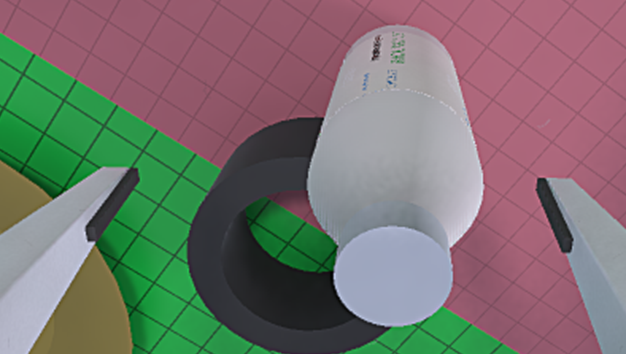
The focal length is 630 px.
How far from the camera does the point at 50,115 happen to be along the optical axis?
0.336m

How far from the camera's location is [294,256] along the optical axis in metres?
0.356

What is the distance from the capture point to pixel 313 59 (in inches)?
11.94

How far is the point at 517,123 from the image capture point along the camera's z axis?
0.304 m

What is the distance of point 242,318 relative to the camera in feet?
1.038

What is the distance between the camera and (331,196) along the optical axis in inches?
7.41

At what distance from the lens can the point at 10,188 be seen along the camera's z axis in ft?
1.110

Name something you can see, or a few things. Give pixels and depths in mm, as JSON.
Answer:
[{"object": "bottle", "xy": [396, 175], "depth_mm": 175}]
